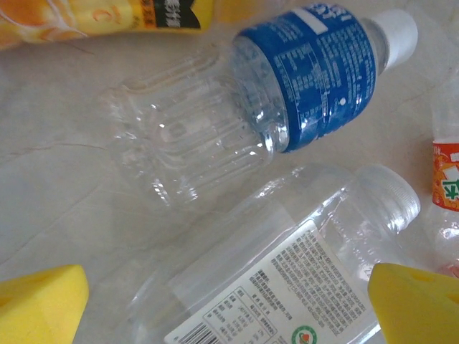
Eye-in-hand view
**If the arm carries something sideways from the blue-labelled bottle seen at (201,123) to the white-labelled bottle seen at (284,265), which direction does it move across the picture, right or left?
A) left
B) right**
B) right

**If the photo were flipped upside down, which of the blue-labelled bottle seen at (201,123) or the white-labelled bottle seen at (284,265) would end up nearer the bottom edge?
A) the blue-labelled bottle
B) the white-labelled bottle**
A) the blue-labelled bottle

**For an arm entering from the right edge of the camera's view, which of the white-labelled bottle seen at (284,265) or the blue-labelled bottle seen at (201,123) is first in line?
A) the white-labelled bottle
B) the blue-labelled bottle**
A) the white-labelled bottle

